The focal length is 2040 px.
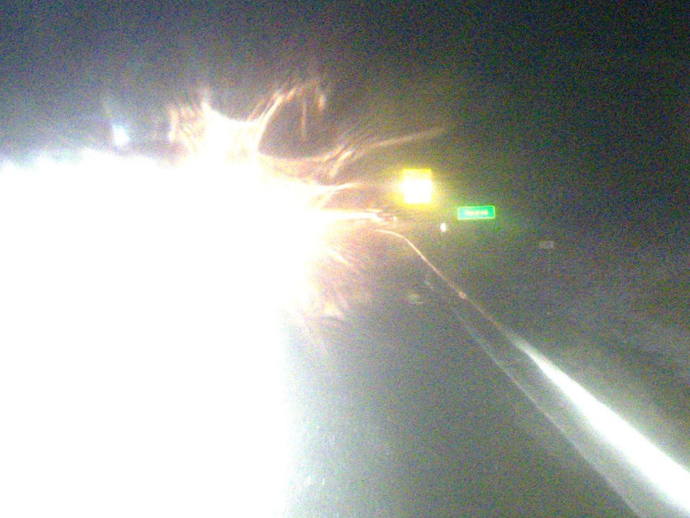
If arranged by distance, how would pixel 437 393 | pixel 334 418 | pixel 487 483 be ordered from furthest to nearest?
pixel 437 393
pixel 334 418
pixel 487 483

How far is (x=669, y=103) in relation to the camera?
17182mm

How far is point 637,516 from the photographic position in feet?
34.1

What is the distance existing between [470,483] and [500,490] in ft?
1.23

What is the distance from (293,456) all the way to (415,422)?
2.02 m

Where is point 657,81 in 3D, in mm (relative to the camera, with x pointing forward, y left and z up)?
(17186, -2633, 1485)

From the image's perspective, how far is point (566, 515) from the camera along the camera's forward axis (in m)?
10.5

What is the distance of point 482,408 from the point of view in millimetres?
15971

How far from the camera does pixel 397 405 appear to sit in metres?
16.1

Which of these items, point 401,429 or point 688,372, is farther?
point 688,372

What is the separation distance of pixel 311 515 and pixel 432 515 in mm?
649

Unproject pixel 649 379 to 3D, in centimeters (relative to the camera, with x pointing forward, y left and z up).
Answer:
(1724, -258, -101)

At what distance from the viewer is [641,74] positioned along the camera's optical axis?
56.4ft

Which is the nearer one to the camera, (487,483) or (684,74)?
(487,483)

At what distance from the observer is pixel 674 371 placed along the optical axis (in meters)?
17.9

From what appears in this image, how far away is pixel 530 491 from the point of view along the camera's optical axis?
1117 cm

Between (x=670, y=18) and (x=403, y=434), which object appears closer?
(x=403, y=434)

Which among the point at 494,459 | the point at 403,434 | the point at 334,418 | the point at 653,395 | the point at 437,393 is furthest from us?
the point at 437,393

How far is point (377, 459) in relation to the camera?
41.4ft

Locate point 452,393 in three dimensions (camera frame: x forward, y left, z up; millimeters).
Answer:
(17021, -897, -1113)

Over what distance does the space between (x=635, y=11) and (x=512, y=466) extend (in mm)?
6069

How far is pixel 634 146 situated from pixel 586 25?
1.11 metres

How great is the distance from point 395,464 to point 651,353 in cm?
916
